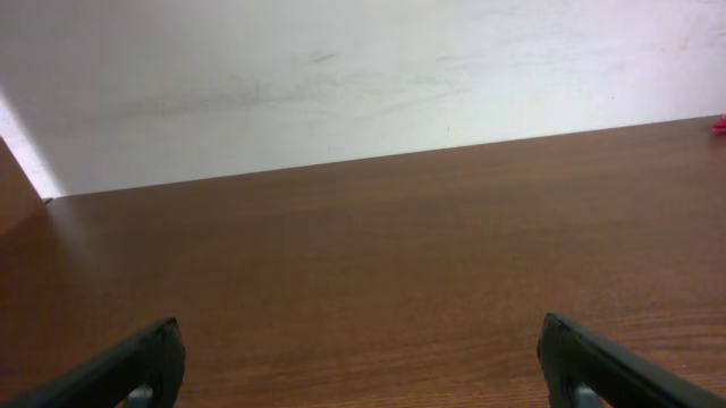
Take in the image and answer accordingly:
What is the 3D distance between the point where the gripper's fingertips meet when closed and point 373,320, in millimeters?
231

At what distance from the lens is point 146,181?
2.084ft

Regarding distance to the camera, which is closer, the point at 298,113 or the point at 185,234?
the point at 185,234

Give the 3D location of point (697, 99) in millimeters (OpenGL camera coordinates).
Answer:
(533, 170, -585)

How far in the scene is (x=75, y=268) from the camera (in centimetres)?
44.5

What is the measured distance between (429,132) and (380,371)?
42.0 centimetres

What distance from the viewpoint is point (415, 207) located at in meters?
0.466

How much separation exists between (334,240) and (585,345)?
1.180 ft

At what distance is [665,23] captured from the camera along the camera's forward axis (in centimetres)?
52.9

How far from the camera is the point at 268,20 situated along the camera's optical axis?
0.515 meters

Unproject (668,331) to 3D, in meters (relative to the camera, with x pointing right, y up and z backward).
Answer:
(0.226, -0.094, -0.270)

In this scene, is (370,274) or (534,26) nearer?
(370,274)

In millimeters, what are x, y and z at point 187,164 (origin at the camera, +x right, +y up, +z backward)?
(-300, 68, -621)

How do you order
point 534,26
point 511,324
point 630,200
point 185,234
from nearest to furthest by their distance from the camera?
point 511,324 < point 630,200 < point 185,234 < point 534,26

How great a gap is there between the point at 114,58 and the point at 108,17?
0.178 ft

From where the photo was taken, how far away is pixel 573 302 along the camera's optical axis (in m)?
0.306

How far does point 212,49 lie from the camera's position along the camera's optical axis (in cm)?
53.1

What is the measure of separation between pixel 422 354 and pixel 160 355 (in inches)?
9.09

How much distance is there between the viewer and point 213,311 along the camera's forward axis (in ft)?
1.148

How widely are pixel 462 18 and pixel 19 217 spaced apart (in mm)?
745

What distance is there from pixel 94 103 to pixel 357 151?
1.366 ft

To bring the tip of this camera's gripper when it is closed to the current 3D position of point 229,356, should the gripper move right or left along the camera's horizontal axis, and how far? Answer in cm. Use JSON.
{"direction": "left", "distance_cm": 11.0}

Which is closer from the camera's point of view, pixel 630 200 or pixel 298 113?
pixel 630 200

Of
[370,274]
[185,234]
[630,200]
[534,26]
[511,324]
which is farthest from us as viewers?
[534,26]

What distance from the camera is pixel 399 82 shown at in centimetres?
56.2

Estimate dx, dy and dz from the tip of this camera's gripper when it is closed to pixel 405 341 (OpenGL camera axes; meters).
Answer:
(0.033, -0.075, -0.197)

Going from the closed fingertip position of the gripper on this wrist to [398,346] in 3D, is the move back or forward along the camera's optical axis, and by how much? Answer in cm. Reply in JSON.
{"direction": "forward", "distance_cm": 19.5}
